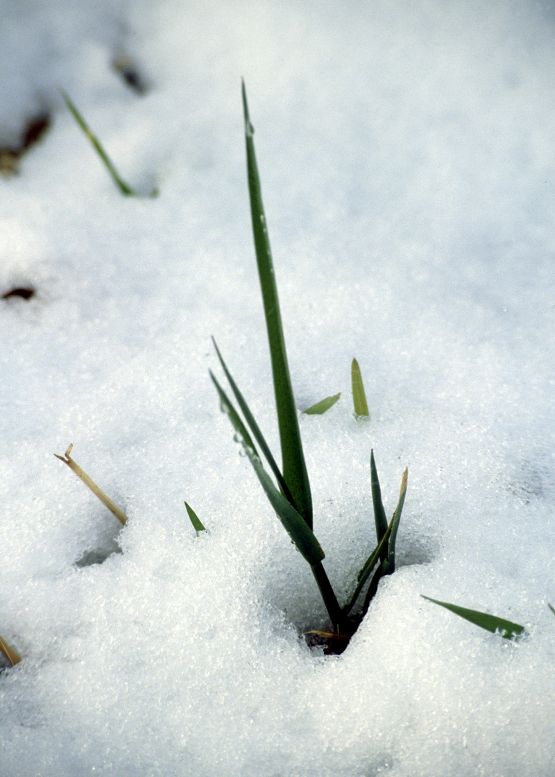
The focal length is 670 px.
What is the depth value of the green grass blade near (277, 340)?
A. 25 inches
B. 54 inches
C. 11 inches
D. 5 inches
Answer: D
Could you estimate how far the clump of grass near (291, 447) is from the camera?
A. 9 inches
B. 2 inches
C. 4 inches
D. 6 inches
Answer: D
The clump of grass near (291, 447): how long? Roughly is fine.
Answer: 5 inches
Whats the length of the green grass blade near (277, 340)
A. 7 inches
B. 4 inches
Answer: B
